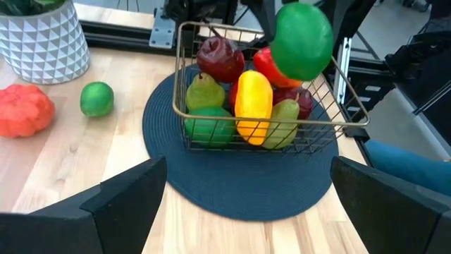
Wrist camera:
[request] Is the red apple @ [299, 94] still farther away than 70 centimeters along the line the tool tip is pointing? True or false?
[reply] False.
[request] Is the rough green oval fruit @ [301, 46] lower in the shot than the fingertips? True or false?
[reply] False.
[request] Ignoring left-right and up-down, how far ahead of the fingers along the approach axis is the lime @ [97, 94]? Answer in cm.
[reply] 26.4
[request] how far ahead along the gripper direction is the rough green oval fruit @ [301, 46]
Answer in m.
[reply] 0.144
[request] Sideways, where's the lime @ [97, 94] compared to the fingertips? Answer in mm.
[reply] left 219
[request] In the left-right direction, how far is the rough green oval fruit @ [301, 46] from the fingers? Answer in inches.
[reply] right 2.5
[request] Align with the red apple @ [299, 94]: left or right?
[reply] right
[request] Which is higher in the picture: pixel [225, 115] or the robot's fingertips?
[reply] Pixel [225, 115].
